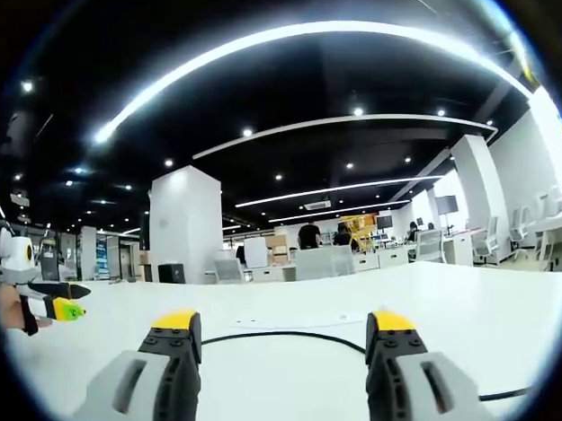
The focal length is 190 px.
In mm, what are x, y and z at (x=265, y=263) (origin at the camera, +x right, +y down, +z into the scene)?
(-202, 695, 2417)

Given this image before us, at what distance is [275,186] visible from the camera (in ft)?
16.526

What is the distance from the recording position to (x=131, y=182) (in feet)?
10.947

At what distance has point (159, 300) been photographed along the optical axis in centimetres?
58.5

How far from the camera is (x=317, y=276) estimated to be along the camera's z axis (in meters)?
1.367

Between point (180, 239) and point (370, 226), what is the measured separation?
9.303 ft

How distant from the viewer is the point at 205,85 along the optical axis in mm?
1878

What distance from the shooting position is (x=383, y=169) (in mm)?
4457

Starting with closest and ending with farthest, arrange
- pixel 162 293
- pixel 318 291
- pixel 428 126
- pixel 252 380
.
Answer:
pixel 252 380 < pixel 318 291 < pixel 162 293 < pixel 428 126

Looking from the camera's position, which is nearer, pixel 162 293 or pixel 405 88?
pixel 162 293

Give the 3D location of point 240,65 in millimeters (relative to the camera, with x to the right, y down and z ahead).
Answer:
(-470, -1701, 1703)

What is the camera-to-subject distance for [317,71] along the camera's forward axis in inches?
73.40

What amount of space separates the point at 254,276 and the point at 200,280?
39.98 inches

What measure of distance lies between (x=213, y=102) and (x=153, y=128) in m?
1.089

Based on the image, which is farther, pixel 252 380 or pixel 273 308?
pixel 273 308

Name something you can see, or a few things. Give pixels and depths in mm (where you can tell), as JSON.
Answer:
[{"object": "strip", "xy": [262, 324], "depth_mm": 357}, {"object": "cable", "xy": [281, 333]}]

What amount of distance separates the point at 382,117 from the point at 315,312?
2961 millimetres

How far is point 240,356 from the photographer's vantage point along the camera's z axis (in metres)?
0.216
